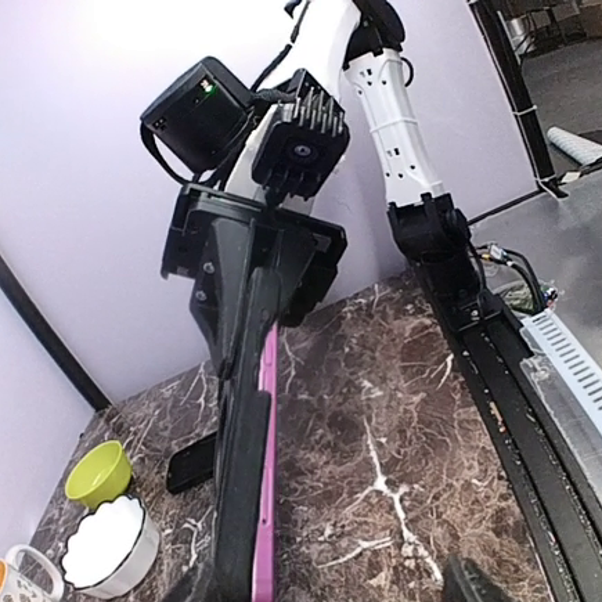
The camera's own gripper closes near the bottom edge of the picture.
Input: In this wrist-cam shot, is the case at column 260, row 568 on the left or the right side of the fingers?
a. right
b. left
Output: b
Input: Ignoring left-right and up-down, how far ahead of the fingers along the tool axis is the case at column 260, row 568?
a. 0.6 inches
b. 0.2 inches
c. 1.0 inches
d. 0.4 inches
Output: c
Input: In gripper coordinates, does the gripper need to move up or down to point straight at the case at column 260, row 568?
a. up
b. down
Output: b
